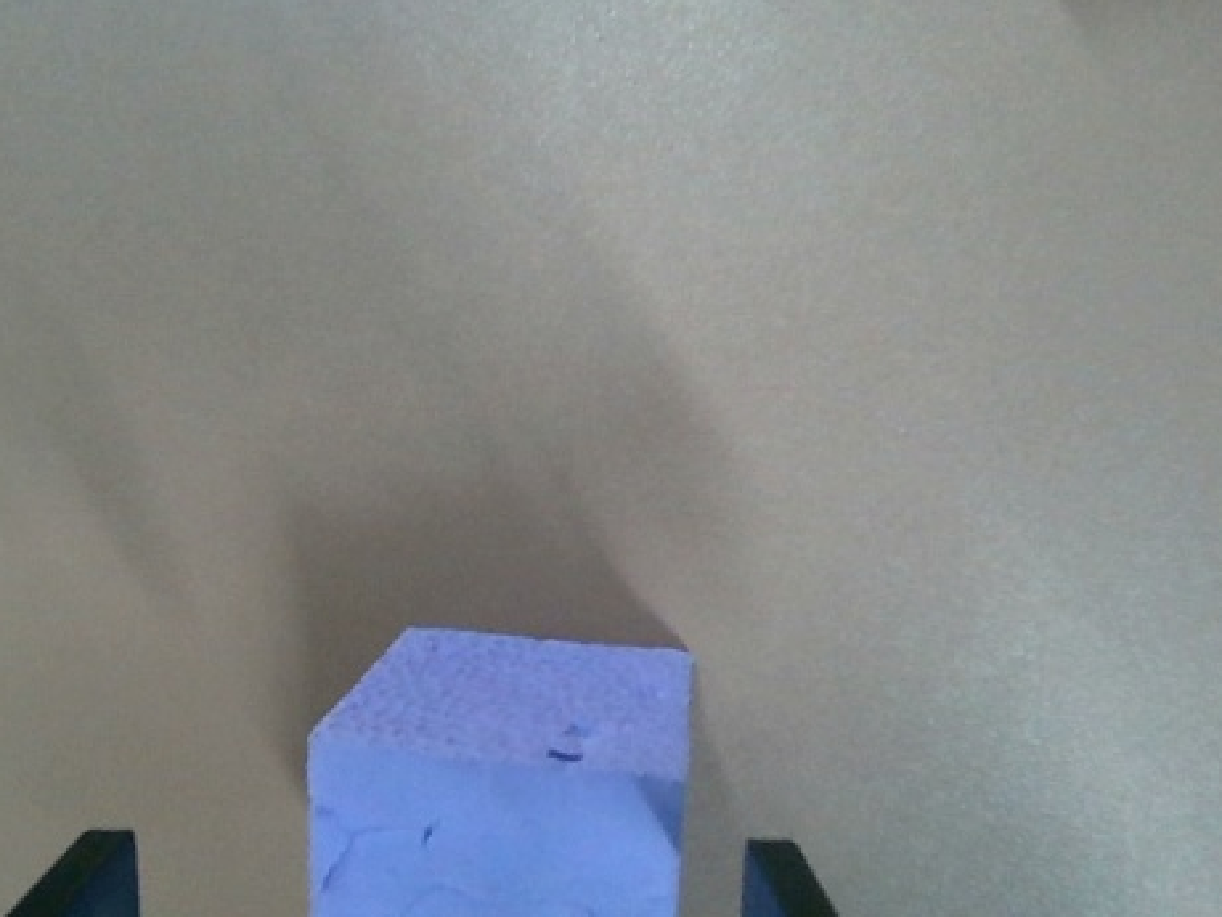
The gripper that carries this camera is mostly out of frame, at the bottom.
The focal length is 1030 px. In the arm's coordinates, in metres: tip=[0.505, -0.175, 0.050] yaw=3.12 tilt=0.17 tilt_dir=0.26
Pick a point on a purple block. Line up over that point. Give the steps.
Purple block: at (499, 889)
Going straight down, the gripper lands at: (442, 892)
Offset right in the image ≈ 0.010 m
Offset up in the image ≈ 0.003 m
Image right, in the arm's axes = (cos(yaw), sin(yaw)) = (cos(3.12), sin(3.12)) = (-1.000, 0.022)
Image up, in the arm's axes = (-sin(yaw), cos(yaw)) = (-0.022, -1.000)
Move = offset right × image right + offset up × image up = 0.010 × (-1.000, 0.022) + 0.003 × (-0.022, -1.000) = (-0.010, -0.003) m
Goal = tip + move = (0.505, -0.175) + (-0.010, -0.003) = (0.495, -0.178) m
Length of the move = √((-0.010)² + (-0.003)²) = 0.010 m
Lined up already (within 0.02 m)? 0.010 < 0.02, so yes
